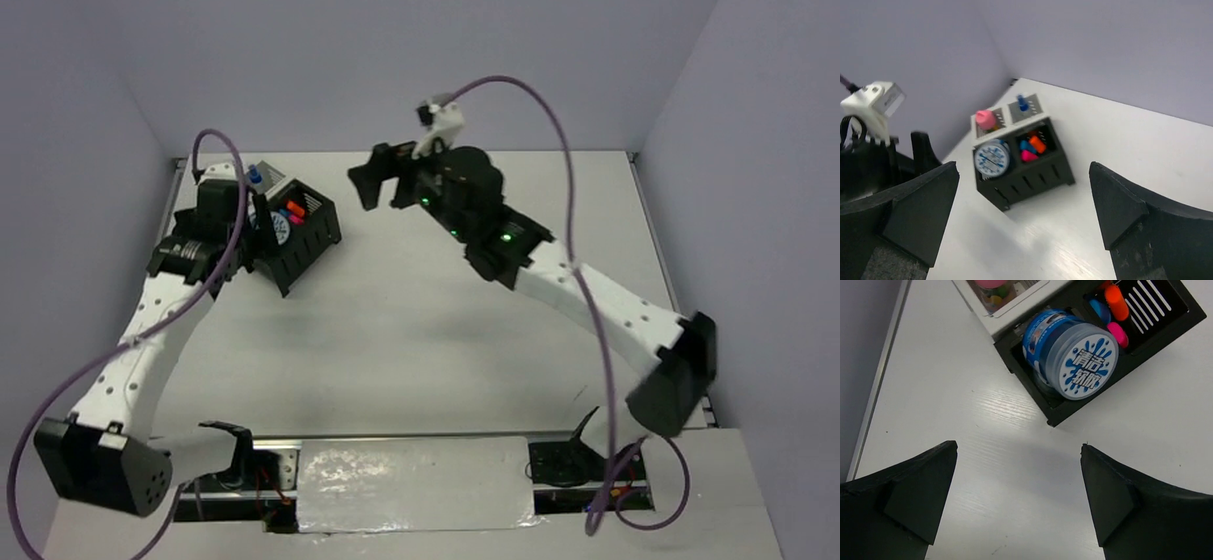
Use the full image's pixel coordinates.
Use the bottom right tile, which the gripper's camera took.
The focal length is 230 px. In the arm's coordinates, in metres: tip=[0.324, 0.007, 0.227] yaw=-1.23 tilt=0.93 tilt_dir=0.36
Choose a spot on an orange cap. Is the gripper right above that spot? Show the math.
Orange cap: at (1115, 300)
Where the gripper would land: (1026, 438)
Error right in the image ≈ 0.096 m
Error up in the image ≈ 0.151 m
Image right, in the arm's axes = (cos(yaw), sin(yaw)) = (cos(-1.23), sin(-1.23)) = (0.334, -0.942)
Image up, in the arm's axes = (-sin(yaw), cos(yaw)) = (0.942, 0.334)
Move = error right × image right + error up × image up = 0.096 × (0.334, -0.942) + 0.151 × (0.942, 0.334) = (0.174, -0.040) m
Target = tip + move = (0.324, 0.007) + (0.174, -0.040) = (0.498, -0.033) m
Distance to move = √(0.174² + (-0.040)²) = 0.179 m
Lined up (within 0.02 m)? 0.179 ≥ 0.02, so no
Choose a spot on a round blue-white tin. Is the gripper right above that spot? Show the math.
Round blue-white tin: at (1076, 361)
Where the gripper would land: (1026, 438)
Error right in the image ≈ 0.045 m
Error up in the image ≈ 0.067 m
Image right, in the arm's axes = (cos(yaw), sin(yaw)) = (cos(-1.23), sin(-1.23)) = (0.334, -0.942)
Image up, in the arm's axes = (-sin(yaw), cos(yaw)) = (0.942, 0.334)
Move = error right × image right + error up × image up = 0.045 × (0.334, -0.942) + 0.067 × (0.942, 0.334) = (0.078, -0.020) m
Target = tip + move = (0.324, 0.007) + (0.078, -0.020) = (0.402, -0.013) m
Distance to move = √(0.078² + (-0.020)²) = 0.081 m
Lined up (within 0.02 m)? 0.081 ≥ 0.02, so no
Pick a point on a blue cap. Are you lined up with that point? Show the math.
Blue cap: at (1098, 309)
Where the gripper would land: (1026, 438)
Error right in the image ≈ 0.079 m
Error up in the image ≈ 0.142 m
Image right, in the arm's axes = (cos(yaw), sin(yaw)) = (cos(-1.23), sin(-1.23)) = (0.334, -0.942)
Image up, in the arm's axes = (-sin(yaw), cos(yaw)) = (0.942, 0.334)
Move = error right × image right + error up × image up = 0.079 × (0.334, -0.942) + 0.142 × (0.942, 0.334) = (0.160, -0.027) m
Target = tip + move = (0.324, 0.007) + (0.160, -0.027) = (0.484, -0.020) m
Distance to move = √(0.160² + (-0.027)²) = 0.162 m
Lined up (within 0.02 m)? 0.162 ≥ 0.02, so no
